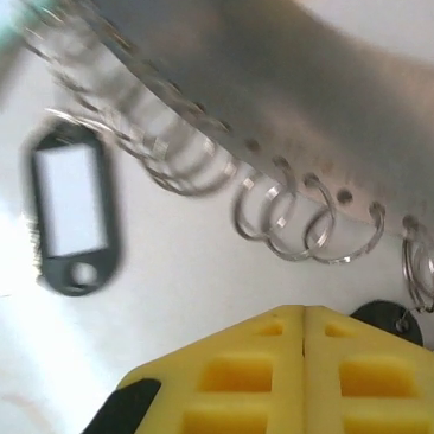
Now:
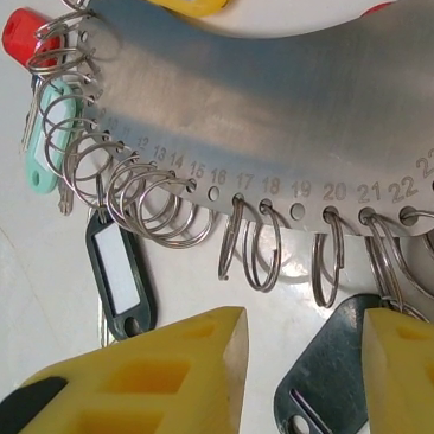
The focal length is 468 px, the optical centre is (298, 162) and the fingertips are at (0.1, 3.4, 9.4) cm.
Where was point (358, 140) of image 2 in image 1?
[417, 159]
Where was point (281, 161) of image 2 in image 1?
[340, 148]
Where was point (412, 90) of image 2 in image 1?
out of view
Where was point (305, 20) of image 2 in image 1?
[380, 40]
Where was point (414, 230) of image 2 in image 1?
out of view
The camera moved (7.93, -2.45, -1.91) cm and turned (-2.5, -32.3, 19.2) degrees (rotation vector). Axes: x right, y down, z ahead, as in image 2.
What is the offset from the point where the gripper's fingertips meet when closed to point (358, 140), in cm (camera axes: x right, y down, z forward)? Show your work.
In image 1: (417, 159)
Lens distortion: small
With the camera's turn undone = (417, 159) rotated by (2.5, 32.3, -19.2) degrees = (770, 21)
Disparity in x = 770 - 358 = 412 px
Pixels from centre = 770 - 298 = 472 px
Depth = (focal length * move right - pixels from centre * move ahead) / disparity = (468 * 7.93 - 472 * (-1.91)) / 412 = (3711.24 - (-901.52)) / 412 = 4612.76 / 412 = 11.2 cm
Right of the camera = (x - centre x) * depth / focal length = (358 - 298) * 11.2 / 468 = 1.4 cm
Down from the camera = (y - centre y) * depth / focal length = (140 - 162) * 11.2 / 468 = -0.5 cm
Offset = (right, down, depth) - fingertips = (1.4, -0.5, 11.2) - (0.1, 3.4, 9.4) = (1.3, -3.9, 1.8) cm
Between the fingers? no
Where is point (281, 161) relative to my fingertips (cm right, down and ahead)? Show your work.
In image 1: (340, 148)
Lens distortion: small
With the camera's turn undone = (340, 148) rotated by (2.5, 32.3, -19.2) degrees = (637, 53)
Disparity in x = 637 - 281 = 356 px
Pixels from centre = 637 - 298 = 339 px
Depth = (focal length * move right - pixels from centre * move ahead) / disparity = (468 * 7.93 - 339 * (-1.91)) / 356 = (3711.24 - (-647.49)) / 356 = 4358.73 / 356 = 12.2 cm
Right of the camera = (x - centre x) * depth / focal length = (281 - 298) * 12.2 / 468 = -0.4 cm
Down from the camera = (y - centre y) * depth / focal length = (161 - 162) * 12.2 / 468 = 0.0 cm
Offset = (right, down, depth) - fingertips = (-0.4, 0.0, 12.2) - (0.1, 3.4, 9.4) = (-0.5, -3.4, 2.8) cm
Between the fingers? no
